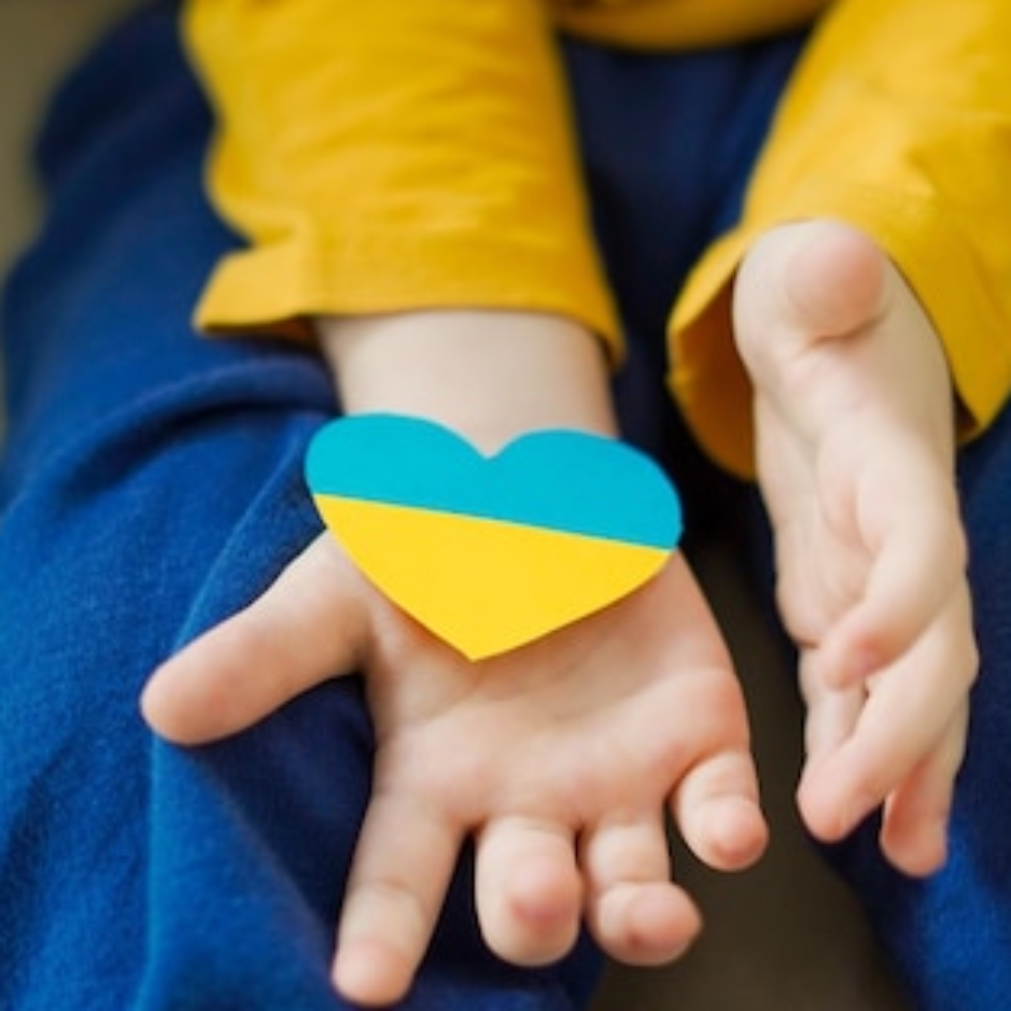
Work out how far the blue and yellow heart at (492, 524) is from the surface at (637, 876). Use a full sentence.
From the blue and yellow heart at (492, 524) to the surface at (637, 876) it is 65 millimeters.
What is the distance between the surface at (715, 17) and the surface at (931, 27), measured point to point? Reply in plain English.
Straight-line distance, the surface at (715, 17) to the surface at (931, 27): 62 millimeters.
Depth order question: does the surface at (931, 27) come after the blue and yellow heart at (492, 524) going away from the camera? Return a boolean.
True
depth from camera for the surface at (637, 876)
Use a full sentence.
The estimated depth of the surface at (637, 876) from the camera is 470 millimeters.
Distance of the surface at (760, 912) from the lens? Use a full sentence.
From where the picture was taken, the surface at (760, 912) is about 539 millimeters away.
